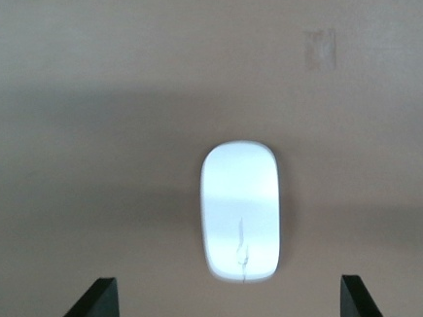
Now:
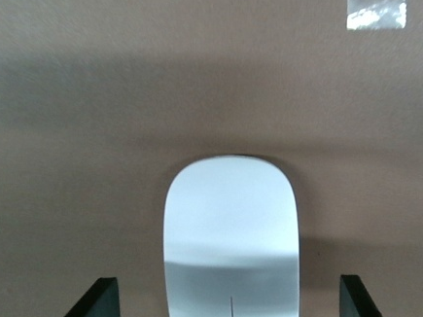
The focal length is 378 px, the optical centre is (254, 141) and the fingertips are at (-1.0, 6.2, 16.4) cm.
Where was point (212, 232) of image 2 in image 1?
[230, 185]
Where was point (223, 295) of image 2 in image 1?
[235, 222]
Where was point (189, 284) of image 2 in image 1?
[216, 215]
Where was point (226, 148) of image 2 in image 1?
[236, 137]
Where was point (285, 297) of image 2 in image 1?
[271, 226]
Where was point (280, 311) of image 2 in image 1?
[268, 234]
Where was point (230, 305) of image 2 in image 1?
[239, 228]
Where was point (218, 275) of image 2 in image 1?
[233, 211]
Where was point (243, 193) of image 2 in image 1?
[247, 163]
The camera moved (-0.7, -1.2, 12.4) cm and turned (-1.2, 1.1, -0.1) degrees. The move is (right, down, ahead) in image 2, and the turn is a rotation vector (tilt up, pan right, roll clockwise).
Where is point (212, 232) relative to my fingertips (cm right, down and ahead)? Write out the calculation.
In image 1: (230, 185)
Lens distortion: small
With the camera's turn undone = (230, 185) rotated by (1.2, -1.1, 0.1) degrees = (223, 177)
Shift in y = 177 − 232 = -55 px
Pixels from centre = 177 − 141 = 36 px
Depth = (focal length × move down − pixels from centre × move ahead) ÷ shift = (378 × (-1.2) − 36 × 12.4) ÷ (-55) = (-453.6 − 446.4) ÷ (-55) = -900 ÷ (-55) = 16.4 cm
Right of the camera = (x − centre x) × depth ÷ focal length = (212 − 254) × 16.4 ÷ 378 = -1.8 cm
Down from the camera = (y − centre y) × depth ÷ focal length = (232 − 141) × 16.4 ÷ 378 = 3.9 cm
From the fingertips = (right, down, depth) − fingertips = (-1.8, 3.9, 16.4) − (-1.0, 6.2, 16.4) = (-0.8, -2.3, 0.0) cm
If I closed now, would that point be between the fingertips? no
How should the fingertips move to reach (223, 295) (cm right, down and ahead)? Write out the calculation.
In image 1: (235, 222)
Lens distortion: small
With the camera's turn undone = (235, 222) rotated by (1.2, -1.1, 0.1) degrees = (228, 214)
Shift in y = 214 − 295 = -81 px
Pixels from centre = 214 − 141 = 73 px
Depth = (focal length × move down − pixels from centre × move ahead) ÷ shift = (378 × (-1.2) − 73 × 12.4) ÷ (-81) = (-453.6 − 905.2) ÷ (-81) = -1358.8 ÷ (-81) = 16.8 cm
Right of the camera = (x − centre x) × depth ÷ focal length = (223 − 254) × 16.8 ÷ 378 = -1.4 cm
Down from the camera = (y − centre y) × depth ÷ focal length = (295 − 141) × 16.8 ÷ 378 = 6.8 cm
From the fingertips = (right, down, depth) − fingertips = (-1.4, 6.8, 16.8) − (-1.0, 6.2, 16.4) = (-0.4, 0.6, 0.4) cm
If I closed now, would that point be between the fingertips? yes
